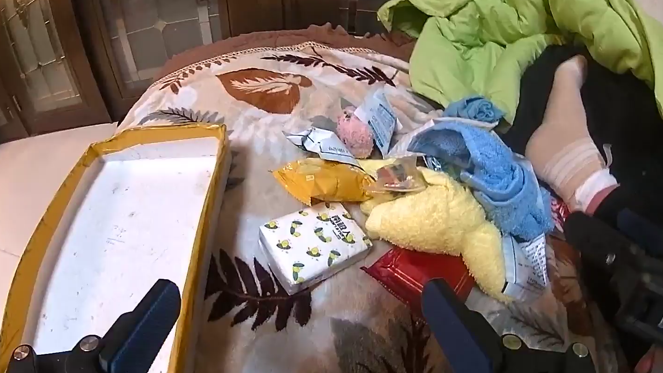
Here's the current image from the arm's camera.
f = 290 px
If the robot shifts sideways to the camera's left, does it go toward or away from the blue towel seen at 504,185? away from
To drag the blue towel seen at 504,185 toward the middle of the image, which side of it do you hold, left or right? left
